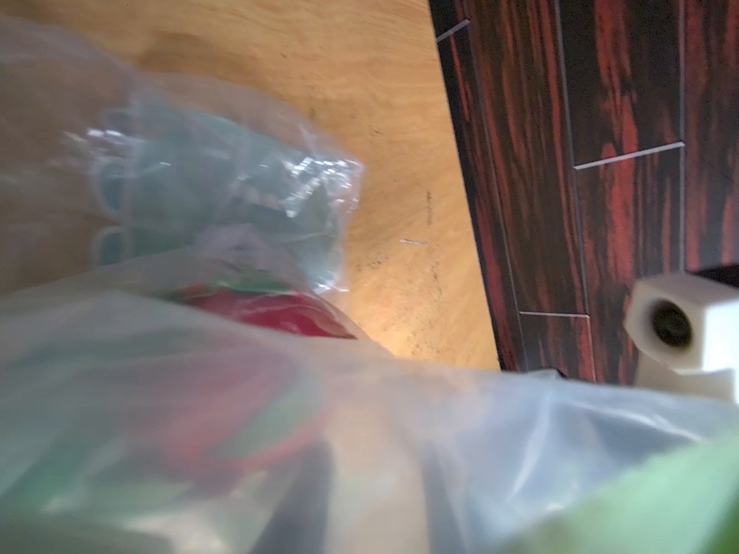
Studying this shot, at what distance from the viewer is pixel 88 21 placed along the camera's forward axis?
164mm

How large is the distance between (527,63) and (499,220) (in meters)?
0.214

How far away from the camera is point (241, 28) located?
0.749 feet

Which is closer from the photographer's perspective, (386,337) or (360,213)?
(360,213)

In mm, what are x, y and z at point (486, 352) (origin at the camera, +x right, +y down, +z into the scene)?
(214, 131, 568)

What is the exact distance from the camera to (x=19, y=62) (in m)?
0.145

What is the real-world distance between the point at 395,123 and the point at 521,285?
36.0 cm

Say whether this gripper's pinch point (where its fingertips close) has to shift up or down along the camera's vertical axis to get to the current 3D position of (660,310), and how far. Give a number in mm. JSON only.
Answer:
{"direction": "up", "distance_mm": 37}

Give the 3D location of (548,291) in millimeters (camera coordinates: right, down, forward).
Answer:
(310, 23, 536)

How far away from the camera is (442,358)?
1.456 feet

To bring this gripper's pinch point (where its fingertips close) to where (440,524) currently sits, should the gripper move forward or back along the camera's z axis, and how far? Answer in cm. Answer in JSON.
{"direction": "back", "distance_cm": 2.2}

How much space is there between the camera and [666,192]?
397mm

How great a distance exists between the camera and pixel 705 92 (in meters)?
0.347

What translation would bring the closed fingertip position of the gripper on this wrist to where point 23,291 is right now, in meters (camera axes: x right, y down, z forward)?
(-0.158, -0.045, 0.047)

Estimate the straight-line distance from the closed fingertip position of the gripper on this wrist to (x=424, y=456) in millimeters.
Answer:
37

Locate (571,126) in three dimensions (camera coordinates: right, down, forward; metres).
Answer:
(0.278, -0.194, 0.428)

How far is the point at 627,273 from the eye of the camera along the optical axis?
0.457 m

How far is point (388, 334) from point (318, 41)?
27.7 cm

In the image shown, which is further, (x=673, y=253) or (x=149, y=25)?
(x=673, y=253)

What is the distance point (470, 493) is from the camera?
0.125 m

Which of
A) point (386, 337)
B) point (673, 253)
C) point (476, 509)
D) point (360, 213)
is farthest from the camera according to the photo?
point (673, 253)

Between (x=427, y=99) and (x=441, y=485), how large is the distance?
1.494 feet

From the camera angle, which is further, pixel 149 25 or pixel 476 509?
pixel 149 25

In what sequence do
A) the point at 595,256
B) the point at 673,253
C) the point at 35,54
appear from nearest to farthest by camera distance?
1. the point at 35,54
2. the point at 673,253
3. the point at 595,256

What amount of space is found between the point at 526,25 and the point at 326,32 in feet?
0.965

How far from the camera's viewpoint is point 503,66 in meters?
0.446

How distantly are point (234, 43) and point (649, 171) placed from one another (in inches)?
19.32
